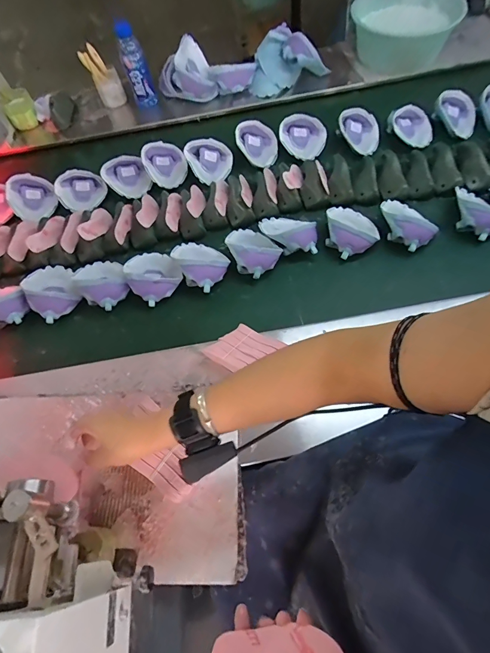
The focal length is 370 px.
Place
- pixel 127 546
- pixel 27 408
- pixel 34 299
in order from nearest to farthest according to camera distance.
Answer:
pixel 127 546 < pixel 27 408 < pixel 34 299

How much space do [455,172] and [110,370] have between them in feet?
3.03

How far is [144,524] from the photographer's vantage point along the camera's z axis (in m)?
0.58

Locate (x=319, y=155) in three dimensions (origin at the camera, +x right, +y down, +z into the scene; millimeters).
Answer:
(215, -492, 1058)

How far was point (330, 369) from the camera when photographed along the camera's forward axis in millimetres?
396

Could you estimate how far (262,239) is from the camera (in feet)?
2.90

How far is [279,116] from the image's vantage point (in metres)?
1.21

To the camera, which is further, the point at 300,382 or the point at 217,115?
the point at 217,115

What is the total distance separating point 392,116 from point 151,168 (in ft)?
2.37

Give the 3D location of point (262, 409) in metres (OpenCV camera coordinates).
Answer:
(0.020, 0.096, 0.426)

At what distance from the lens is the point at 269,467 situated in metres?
0.60

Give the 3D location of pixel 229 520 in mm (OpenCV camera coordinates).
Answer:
(-23, 298, 567)

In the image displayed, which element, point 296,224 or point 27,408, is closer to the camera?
point 27,408

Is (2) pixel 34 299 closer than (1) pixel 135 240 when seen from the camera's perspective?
Yes

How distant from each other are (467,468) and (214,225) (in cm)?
78.8

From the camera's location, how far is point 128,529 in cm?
57.9

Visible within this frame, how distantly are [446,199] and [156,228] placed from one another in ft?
2.41

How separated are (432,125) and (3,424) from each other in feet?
4.35

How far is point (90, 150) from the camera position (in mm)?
1156

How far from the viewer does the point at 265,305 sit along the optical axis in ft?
2.69

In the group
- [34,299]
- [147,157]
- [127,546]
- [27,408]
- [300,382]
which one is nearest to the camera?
[300,382]

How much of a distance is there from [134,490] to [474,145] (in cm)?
116.7

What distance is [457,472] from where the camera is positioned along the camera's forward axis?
267mm
